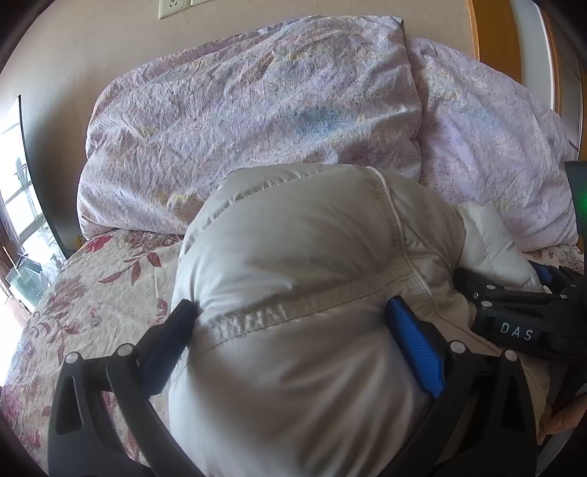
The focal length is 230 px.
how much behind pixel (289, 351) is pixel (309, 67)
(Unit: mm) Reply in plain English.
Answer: Relative to the camera, pixel (309, 67) is deeper than pixel (289, 351) by 146 millimetres.
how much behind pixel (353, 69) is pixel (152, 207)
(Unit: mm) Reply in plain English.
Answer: Relative to the camera, pixel (152, 207) is deeper than pixel (353, 69) by 54 millimetres.
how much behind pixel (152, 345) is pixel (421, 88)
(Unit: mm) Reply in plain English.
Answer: Relative to the camera, pixel (421, 88) is deeper than pixel (152, 345) by 162 millimetres.
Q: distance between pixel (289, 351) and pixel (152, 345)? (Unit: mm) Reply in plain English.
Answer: Pixel (289, 351) and pixel (152, 345) sit about 55 millimetres from each other.
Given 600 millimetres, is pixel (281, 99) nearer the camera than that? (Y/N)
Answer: Y
